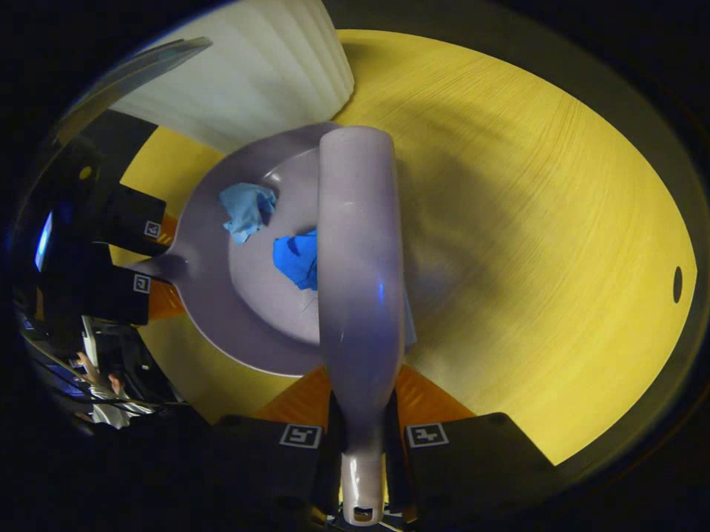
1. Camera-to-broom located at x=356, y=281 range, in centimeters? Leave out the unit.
9.1
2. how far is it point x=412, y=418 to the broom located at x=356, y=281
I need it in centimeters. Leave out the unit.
6.9
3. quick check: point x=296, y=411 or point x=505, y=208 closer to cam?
point x=296, y=411
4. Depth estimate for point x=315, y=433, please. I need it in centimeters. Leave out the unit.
6.0
